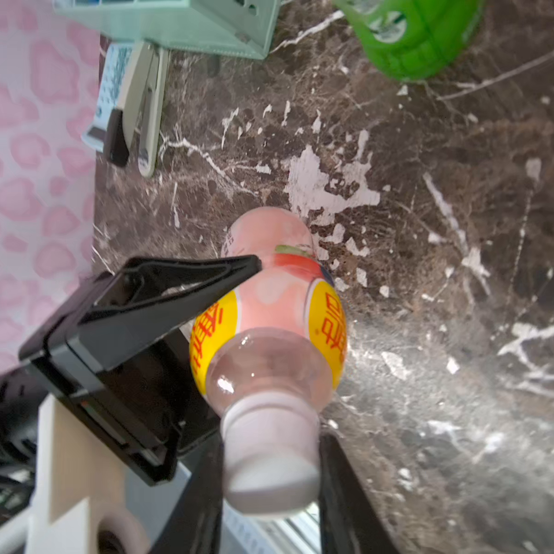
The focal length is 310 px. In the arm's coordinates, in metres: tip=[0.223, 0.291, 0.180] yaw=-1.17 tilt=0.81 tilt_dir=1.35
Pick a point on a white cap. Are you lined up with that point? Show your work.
White cap: pixel (271, 422)
Where the gripper would land if lowered vertically: (271, 454)
Gap right in the image ≈ 0.005 m
Gap up in the image ≈ 0.013 m
Image right, in the arm's axes = (cos(yaw), sin(yaw)) = (cos(-1.17), sin(-1.17)) = (0.390, -0.921)
Image up, in the arm's axes = (-sin(yaw), cos(yaw)) = (0.921, 0.390)
Move = gap right · image right + gap up · image up = 0.005 · (0.390, -0.921) + 0.013 · (0.921, 0.390) = (0.014, 0.000) m
Target = tip + move = (0.223, 0.291) + (0.014, 0.000) = (0.237, 0.291) m
Length of the move = √(0.014² + 0.000²) = 0.014 m
Lined up (within 0.02 m)? 0.014 < 0.02, so yes
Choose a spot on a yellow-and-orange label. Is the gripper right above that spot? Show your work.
Yellow-and-orange label: pixel (215, 324)
Where the gripper would land if lowered vertically: (271, 454)
Gap right in the image ≈ -0.037 m
Gap up in the image ≈ 0.032 m
Image right, in the arm's axes = (cos(yaw), sin(yaw)) = (cos(-1.17), sin(-1.17)) = (0.390, -0.921)
Image up, in the arm's axes = (-sin(yaw), cos(yaw)) = (0.921, 0.390)
Move = gap right · image right + gap up · image up = -0.037 · (0.390, -0.921) + 0.032 · (0.921, 0.390) = (0.015, 0.047) m
Target = tip + move = (0.223, 0.291) + (0.015, 0.047) = (0.238, 0.338) m
Length of the move = √(0.015² + 0.047²) = 0.049 m
Lined up (within 0.02 m)? 0.049 ≥ 0.02, so no
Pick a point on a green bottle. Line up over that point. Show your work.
Green bottle: pixel (412, 35)
Where the gripper would land if lowered vertically: (271, 454)
Gap right in the image ≈ 0.006 m
Gap up in the image ≈ 0.172 m
Image right, in the arm's axes = (cos(yaw), sin(yaw)) = (cos(-1.17), sin(-1.17)) = (0.390, -0.921)
Image up, in the arm's axes = (-sin(yaw), cos(yaw)) = (0.921, 0.390)
Move = gap right · image right + gap up · image up = 0.006 · (0.390, -0.921) + 0.172 · (0.921, 0.390) = (0.161, 0.062) m
Target = tip + move = (0.223, 0.291) + (0.161, 0.062) = (0.384, 0.353) m
Length of the move = √(0.161² + 0.062²) = 0.173 m
Already lined up (within 0.02 m)? 0.173 ≥ 0.02, so no
